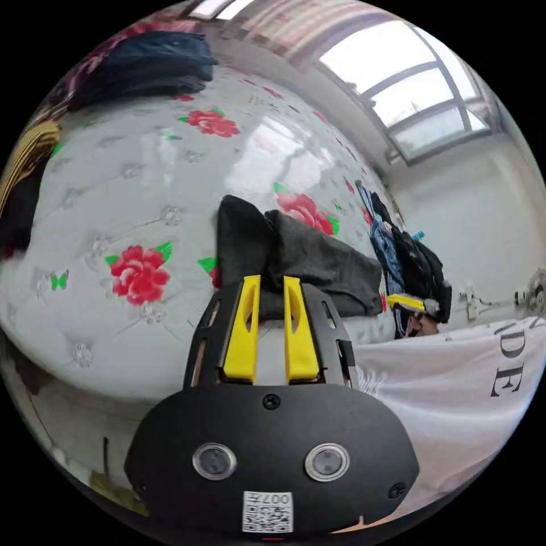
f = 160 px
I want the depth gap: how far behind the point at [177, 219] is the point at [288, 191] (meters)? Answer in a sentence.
The offset in depth of the point at [288, 191] relative to the point at [177, 219] is 0.150 metres.

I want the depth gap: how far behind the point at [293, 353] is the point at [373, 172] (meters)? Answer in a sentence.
The offset in depth of the point at [373, 172] relative to the point at [293, 353] is 1.291 metres.

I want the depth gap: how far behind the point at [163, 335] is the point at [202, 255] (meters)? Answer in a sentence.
The offset in depth of the point at [202, 255] relative to the point at [163, 335] is 0.054 metres.

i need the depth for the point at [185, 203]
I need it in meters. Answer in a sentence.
Looking through the camera, the point at [185, 203] is about 0.208 metres away.

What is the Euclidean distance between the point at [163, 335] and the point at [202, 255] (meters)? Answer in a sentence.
The distance of the point at [163, 335] from the point at [202, 255] is about 0.117 metres.

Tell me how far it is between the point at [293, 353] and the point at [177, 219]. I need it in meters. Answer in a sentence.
A string stretched from the point at [293, 353] to the point at [177, 219] would measure 0.229 metres.

